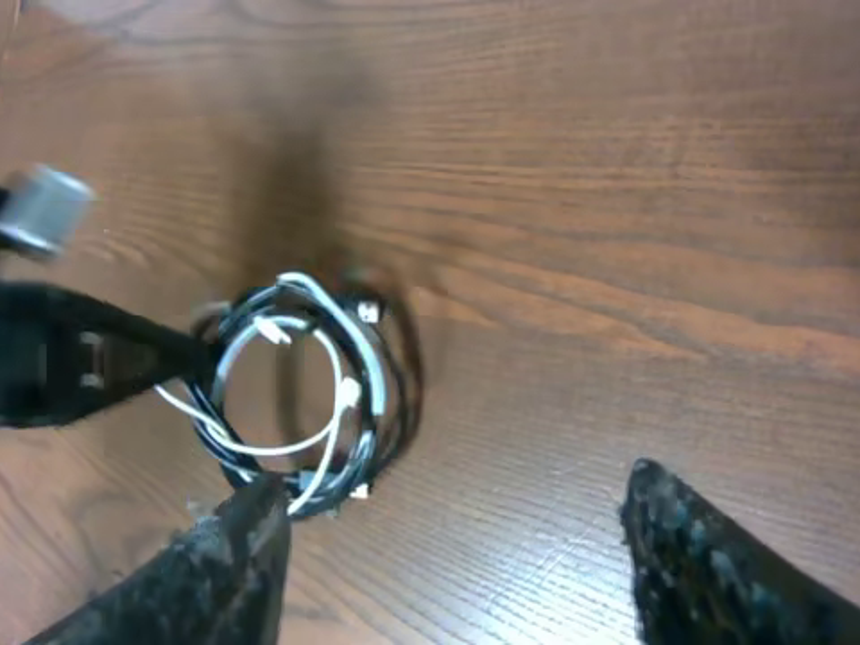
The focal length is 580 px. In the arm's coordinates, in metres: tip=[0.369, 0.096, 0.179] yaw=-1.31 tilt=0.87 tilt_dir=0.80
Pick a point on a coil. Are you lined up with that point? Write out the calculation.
Coil: pixel (301, 395)
Going straight down, the gripper lands at: (672, 510)
Gap right in the picture: about -0.222 m
Gap up in the picture: about 0.065 m
Picture right, in the arm's axes = (cos(yaw), sin(yaw)) = (cos(-1.31), sin(-1.31)) = (0.258, -0.966)
Picture up, in the arm's axes = (-sin(yaw), cos(yaw)) = (0.966, 0.258)
Move = gap right * picture right + gap up * picture up = -0.222 * (0.258, -0.966) + 0.065 * (0.966, 0.258) = (0.006, 0.231) m
Goal = tip + move = (0.369, 0.096) + (0.006, 0.231) = (0.375, 0.327) m
Length of the move = sqrt(0.006^2 + 0.231^2) = 0.231 m
Lined up (within 0.02 m)? 0.231 >= 0.02, so no
